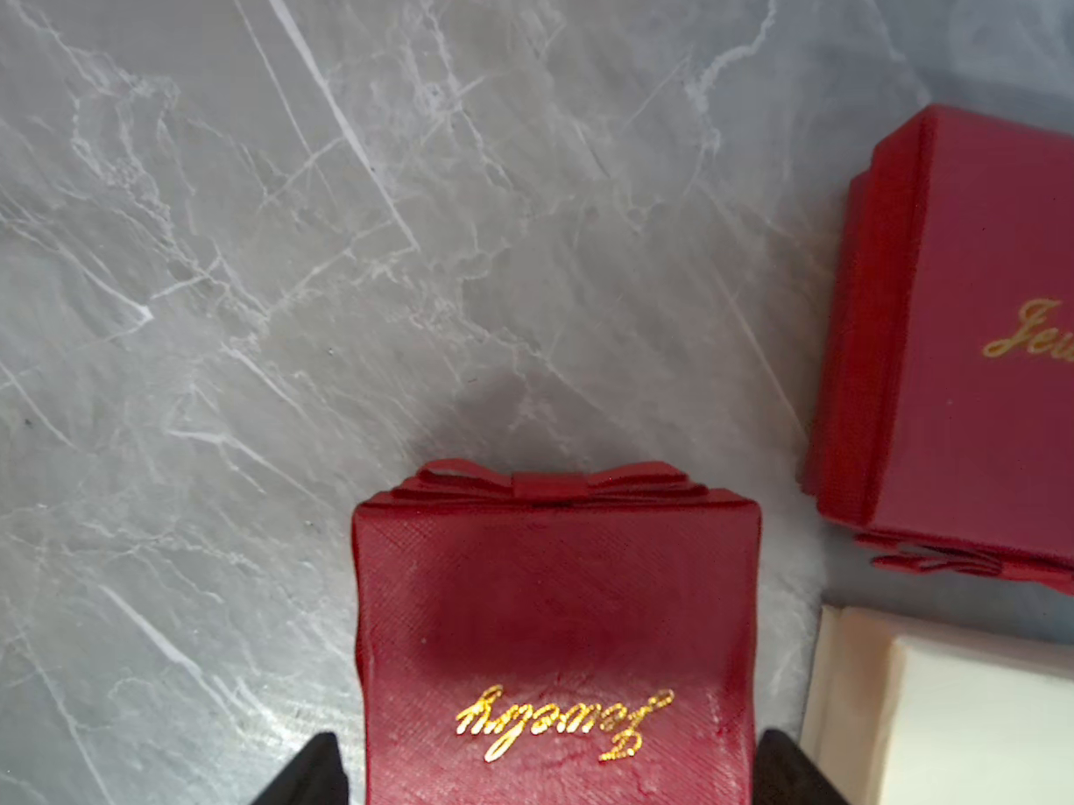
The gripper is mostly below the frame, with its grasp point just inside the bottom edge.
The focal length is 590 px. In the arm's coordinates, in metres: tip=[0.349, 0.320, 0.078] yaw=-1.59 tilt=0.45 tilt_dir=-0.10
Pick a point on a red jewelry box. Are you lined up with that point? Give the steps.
Red jewelry box: at (559, 734)
Where the gripper would land: (547, 687)
Offset right in the image ≈ 0.003 m
Offset up in the image ≈ -0.009 m
Image right, in the arm's axes = (cos(yaw), sin(yaw)) = (cos(-1.59), sin(-1.59)) = (-0.019, -1.000)
Image up, in the arm's axes = (-sin(yaw), cos(yaw)) = (1.000, -0.019)
Move = offset right * image right + offset up * image up = 0.003 * (-0.019, -1.000) + (-0.009) * (1.000, -0.019) = (-0.009, -0.003) m
New position = tip + move = (0.349, 0.320) + (-0.009, -0.003) = (0.340, 0.317) m
Length of the move = sqrt((-0.009)^2 + (-0.003)^2) = 0.009 m
Lined up (within 0.02 m)? 0.009 < 0.02, so yes
